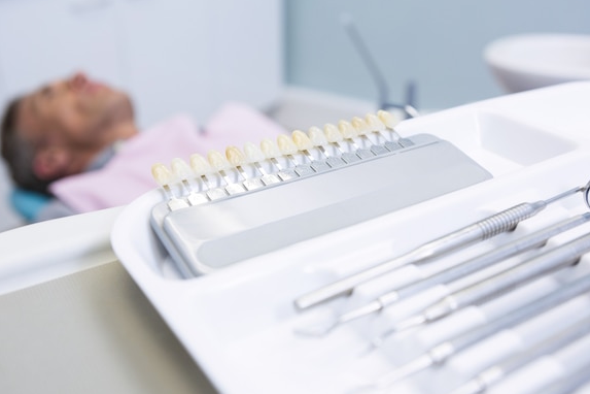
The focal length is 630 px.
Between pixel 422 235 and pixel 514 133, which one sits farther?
pixel 514 133

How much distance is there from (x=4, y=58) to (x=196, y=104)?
73 centimetres

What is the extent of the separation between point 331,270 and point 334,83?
2.14 m

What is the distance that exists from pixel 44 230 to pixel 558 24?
5.75ft

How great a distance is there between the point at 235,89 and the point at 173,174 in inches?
81.3

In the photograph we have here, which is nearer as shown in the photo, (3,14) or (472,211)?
(472,211)

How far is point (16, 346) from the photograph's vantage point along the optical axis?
32 centimetres

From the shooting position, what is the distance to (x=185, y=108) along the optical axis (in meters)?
2.26

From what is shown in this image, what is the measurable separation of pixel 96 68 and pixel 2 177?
432mm

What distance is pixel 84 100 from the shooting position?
1488mm

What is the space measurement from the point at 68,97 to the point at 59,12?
1.47 ft

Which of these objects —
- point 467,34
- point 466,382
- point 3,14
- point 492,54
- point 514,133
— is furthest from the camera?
point 467,34

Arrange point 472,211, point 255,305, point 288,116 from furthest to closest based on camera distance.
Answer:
point 288,116
point 472,211
point 255,305

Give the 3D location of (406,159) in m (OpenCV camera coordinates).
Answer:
(0.08, -0.03, 0.42)

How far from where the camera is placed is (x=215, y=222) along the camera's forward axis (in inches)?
13.8

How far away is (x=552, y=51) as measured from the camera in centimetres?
120

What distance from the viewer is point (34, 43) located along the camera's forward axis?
1747 mm

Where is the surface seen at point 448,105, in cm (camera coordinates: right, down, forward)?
(51, -31, 211)

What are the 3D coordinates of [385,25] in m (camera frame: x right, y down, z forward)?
(0.31, -0.60, 2.18)

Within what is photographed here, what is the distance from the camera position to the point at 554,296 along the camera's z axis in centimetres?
32

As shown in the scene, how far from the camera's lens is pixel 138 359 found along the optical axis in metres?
0.31

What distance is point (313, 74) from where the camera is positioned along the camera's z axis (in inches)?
97.7
